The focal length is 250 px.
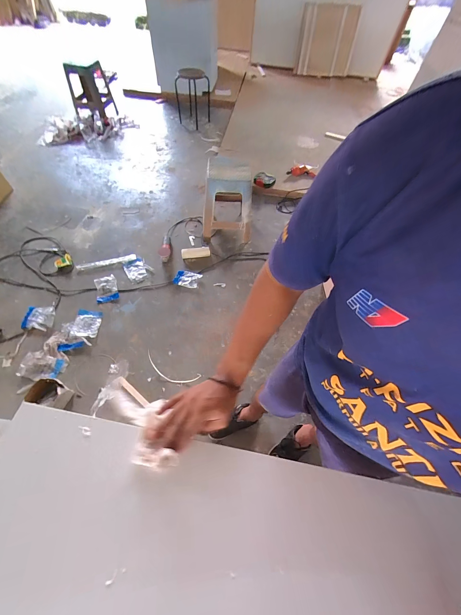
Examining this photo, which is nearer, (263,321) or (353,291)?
(353,291)

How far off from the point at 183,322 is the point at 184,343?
131 mm

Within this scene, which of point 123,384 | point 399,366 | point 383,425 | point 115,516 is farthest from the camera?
point 123,384

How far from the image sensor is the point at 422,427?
10.16 inches

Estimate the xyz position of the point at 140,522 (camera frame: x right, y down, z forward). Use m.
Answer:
(-0.128, 0.306, 0.352)

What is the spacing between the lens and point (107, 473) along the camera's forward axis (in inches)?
14.69

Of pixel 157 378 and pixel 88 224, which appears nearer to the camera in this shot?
pixel 157 378

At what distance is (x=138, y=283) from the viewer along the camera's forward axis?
1629mm

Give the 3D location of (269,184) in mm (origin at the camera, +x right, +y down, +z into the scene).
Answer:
(349, -1097, 2201)

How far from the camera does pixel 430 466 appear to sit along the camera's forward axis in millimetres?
286

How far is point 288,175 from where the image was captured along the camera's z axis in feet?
7.384

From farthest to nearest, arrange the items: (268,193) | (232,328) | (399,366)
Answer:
(268,193), (232,328), (399,366)

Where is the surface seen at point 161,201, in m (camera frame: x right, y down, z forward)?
(-0.586, -0.901, 2.091)

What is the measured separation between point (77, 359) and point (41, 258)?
2.795ft

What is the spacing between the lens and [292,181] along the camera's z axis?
2.263 meters

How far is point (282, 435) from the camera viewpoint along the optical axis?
1.187 metres

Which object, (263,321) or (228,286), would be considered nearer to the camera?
(263,321)

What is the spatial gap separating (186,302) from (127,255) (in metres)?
0.601

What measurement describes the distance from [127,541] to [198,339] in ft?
3.345

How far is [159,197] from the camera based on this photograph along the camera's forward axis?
2.121 metres

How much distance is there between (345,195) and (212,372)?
1200 millimetres

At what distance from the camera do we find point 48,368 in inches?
51.97

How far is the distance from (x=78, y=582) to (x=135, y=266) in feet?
5.265
